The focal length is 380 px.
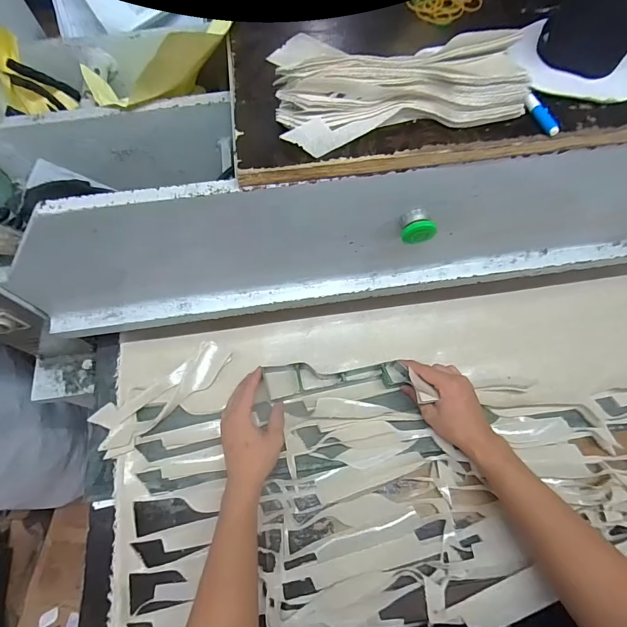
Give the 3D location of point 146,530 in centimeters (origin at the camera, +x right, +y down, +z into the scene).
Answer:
(-23.1, 29.8, 52.3)

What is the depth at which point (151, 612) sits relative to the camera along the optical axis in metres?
0.491

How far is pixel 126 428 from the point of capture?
0.542 m

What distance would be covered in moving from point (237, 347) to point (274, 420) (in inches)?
5.15

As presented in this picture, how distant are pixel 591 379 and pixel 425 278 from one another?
0.289 metres

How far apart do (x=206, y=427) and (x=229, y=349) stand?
12.0 cm

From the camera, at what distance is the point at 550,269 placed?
1.766 ft

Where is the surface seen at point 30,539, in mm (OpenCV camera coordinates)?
(-1052, 841, 1411)

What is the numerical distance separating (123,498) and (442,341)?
51.0 centimetres

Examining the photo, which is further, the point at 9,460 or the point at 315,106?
the point at 9,460

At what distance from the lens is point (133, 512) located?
0.523m

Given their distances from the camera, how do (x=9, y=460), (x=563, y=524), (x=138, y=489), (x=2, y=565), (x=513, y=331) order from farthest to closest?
(x=2, y=565) → (x=9, y=460) → (x=513, y=331) → (x=138, y=489) → (x=563, y=524)

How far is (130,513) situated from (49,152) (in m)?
0.480

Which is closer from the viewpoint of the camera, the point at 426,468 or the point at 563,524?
the point at 563,524

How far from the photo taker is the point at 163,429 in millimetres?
550

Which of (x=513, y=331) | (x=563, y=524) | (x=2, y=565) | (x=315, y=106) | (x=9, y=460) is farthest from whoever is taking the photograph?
(x=2, y=565)

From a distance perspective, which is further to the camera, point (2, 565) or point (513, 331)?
point (2, 565)

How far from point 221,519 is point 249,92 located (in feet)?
1.553

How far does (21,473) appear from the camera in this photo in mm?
957

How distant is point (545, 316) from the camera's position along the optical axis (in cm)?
60.8

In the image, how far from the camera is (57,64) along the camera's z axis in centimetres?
48.5

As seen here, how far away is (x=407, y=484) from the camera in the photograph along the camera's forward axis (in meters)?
0.522

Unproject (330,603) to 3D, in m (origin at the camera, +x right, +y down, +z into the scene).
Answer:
(0.020, 0.339, 0.444)
